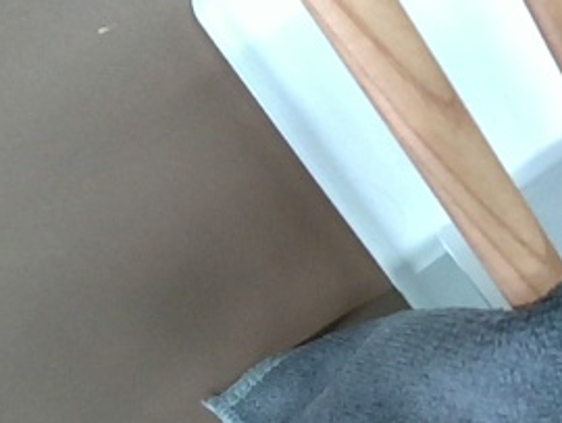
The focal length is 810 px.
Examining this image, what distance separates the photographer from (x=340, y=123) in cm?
27.9

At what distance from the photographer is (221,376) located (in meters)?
0.309

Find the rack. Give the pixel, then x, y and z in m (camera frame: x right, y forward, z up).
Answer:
[373,55], at (0.018, 0.152, 0.029)

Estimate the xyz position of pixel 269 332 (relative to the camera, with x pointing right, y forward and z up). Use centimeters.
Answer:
(-0.4, 30.4, -4.5)

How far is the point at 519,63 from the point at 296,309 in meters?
0.119

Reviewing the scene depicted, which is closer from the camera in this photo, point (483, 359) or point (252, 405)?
point (483, 359)

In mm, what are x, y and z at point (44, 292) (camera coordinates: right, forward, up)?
(-80, 296, -29)

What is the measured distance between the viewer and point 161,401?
1.020ft

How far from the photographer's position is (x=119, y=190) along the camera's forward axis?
28.6 cm

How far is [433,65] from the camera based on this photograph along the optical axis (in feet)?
0.494

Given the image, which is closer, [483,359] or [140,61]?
[483,359]

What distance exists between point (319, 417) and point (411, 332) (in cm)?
4.9

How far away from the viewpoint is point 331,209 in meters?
0.291

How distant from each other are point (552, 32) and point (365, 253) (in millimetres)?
136

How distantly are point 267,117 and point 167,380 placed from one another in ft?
0.347

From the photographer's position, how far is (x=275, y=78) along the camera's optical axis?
0.899 feet

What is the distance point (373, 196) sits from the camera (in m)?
0.287
